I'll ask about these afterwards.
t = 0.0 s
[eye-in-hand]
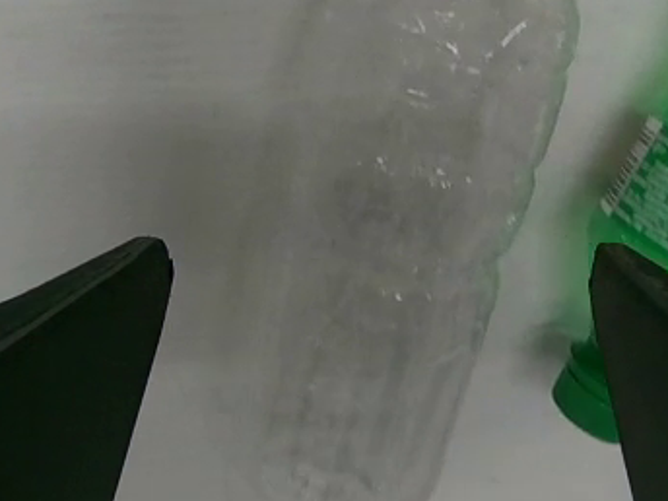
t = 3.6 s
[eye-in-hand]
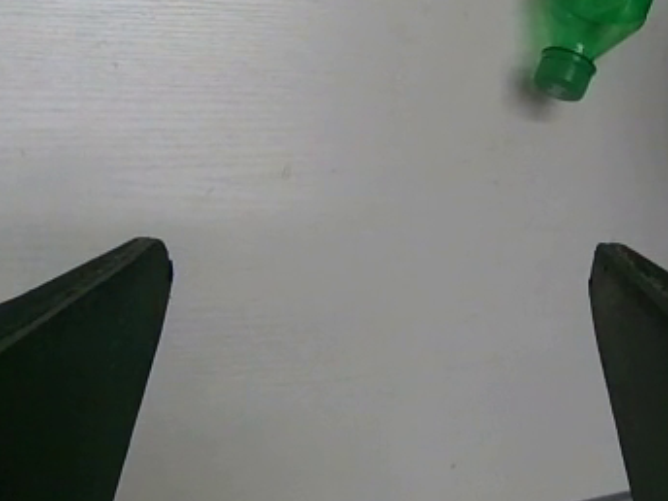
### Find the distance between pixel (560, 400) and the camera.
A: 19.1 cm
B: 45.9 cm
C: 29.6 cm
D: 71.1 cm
B

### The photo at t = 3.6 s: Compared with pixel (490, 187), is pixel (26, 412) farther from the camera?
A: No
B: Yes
A

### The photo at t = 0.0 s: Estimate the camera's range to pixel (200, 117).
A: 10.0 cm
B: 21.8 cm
B

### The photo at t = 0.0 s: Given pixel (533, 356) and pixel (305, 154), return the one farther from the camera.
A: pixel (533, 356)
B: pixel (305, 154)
A

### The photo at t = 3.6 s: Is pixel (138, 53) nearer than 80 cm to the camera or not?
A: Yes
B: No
A

